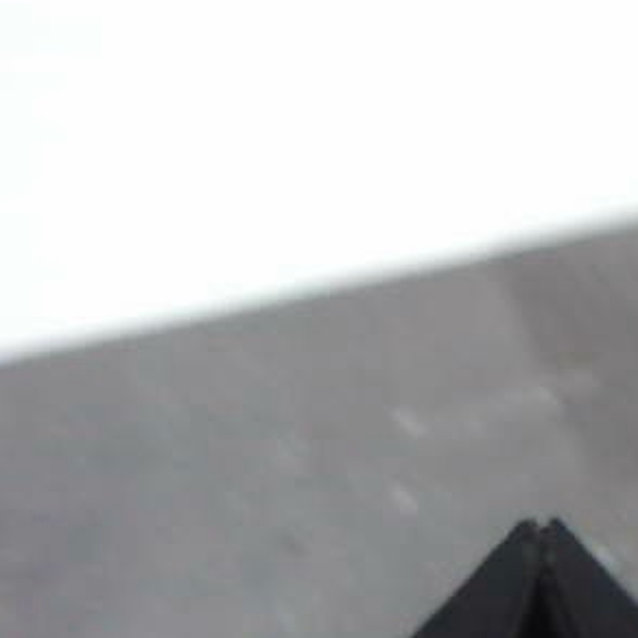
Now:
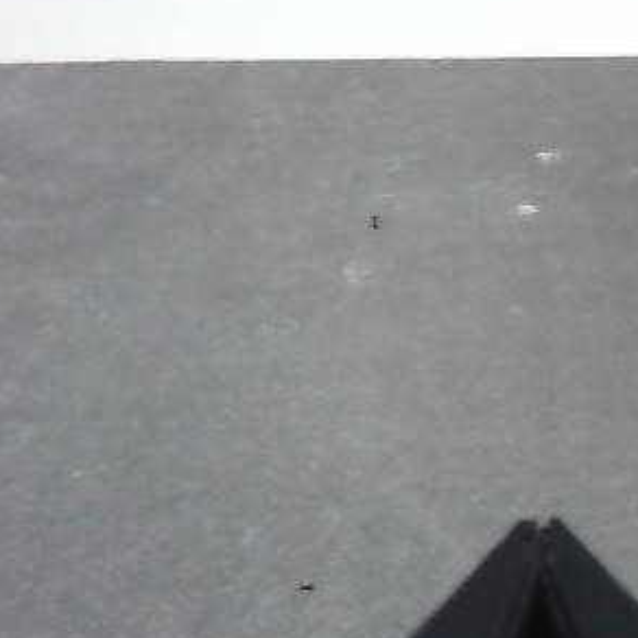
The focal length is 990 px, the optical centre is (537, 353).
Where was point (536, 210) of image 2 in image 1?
[411, 498]
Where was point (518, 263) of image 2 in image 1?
[407, 568]
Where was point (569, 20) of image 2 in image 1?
[402, 247]
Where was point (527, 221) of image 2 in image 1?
[406, 514]
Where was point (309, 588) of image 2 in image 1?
out of view
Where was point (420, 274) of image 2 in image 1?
[336, 598]
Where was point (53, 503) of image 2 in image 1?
out of view
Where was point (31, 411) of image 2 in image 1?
out of view
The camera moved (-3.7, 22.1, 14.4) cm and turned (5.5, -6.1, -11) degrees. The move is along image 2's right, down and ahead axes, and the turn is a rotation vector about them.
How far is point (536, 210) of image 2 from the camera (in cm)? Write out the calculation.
Match in image 1: (411, 498)
Lens distortion: small
Corrected for the turn = (411, 498) rotated by (-5.5, 6.1, 11) degrees = (481, 577)
Disparity in y = 577 - 210 = 367 px
Pixels from centre = 577 - 353 = 224 px
Depth = (focal length * move down - pixels from centre * move ahead) / disparity = (990 * 22.1 - 224 * 14.4) / 367 = (21879 - 3225.6) / 367 = 18653.4 / 367 = 50.8 cm
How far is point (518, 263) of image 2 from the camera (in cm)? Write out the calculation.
Match in image 1: (407, 568)
Lens distortion: small
Corrected for the turn = (407, 568) rotated by (-5.5, 6.1, 11) degrees = (462, 647)
Disparity in y = 647 - 263 = 384 px
Pixels from centre = 647 - 353 = 294 px
Depth = (focal length * move down - pixels from centre * move ahead) / disparity = (990 * 22.1 - 294 * 14.4) / 384 = (21879 - 4233.6) / 384 = 17645.4 / 384 = 46.0 cm
